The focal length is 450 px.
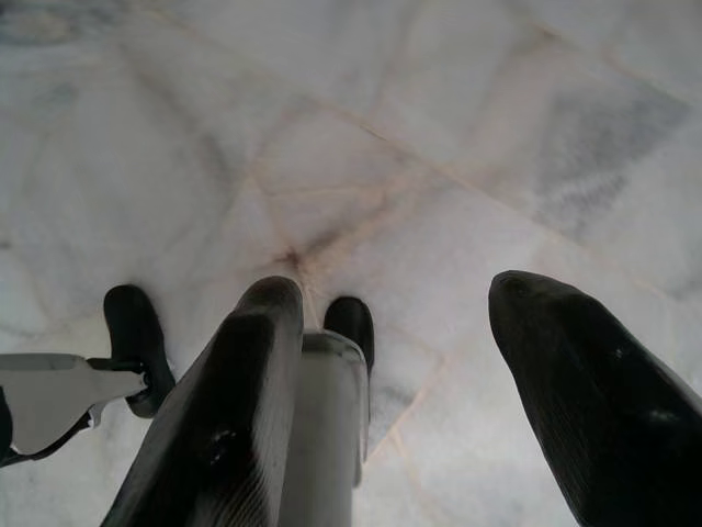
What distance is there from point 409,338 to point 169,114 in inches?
19.48

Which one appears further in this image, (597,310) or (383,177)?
(383,177)

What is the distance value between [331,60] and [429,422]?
54.4cm

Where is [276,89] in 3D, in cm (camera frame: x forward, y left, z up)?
(66.3, 11.1, 25.6)

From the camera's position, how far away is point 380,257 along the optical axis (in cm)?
64.0

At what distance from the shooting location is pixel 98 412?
485mm

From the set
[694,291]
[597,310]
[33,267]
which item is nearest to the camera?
[597,310]

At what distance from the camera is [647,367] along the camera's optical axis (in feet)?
0.203

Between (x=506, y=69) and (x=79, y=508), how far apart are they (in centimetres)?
90.6

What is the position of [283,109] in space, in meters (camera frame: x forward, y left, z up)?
(0.660, 0.101, 0.225)

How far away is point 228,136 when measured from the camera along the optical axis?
0.665m

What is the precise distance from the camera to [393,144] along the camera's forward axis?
2.117ft

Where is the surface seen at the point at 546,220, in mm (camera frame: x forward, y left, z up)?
(628, -278, 57)

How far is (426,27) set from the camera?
648mm

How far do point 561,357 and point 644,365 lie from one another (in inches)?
0.44

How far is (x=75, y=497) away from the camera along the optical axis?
0.665 m

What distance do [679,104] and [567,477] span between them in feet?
2.439

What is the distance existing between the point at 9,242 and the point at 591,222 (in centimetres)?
87.6

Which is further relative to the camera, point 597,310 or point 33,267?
point 33,267

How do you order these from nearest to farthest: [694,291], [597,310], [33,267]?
1. [597,310]
2. [694,291]
3. [33,267]

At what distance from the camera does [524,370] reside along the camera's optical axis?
8.5 cm

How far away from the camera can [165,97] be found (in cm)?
68.0

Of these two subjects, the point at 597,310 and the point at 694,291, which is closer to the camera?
the point at 597,310
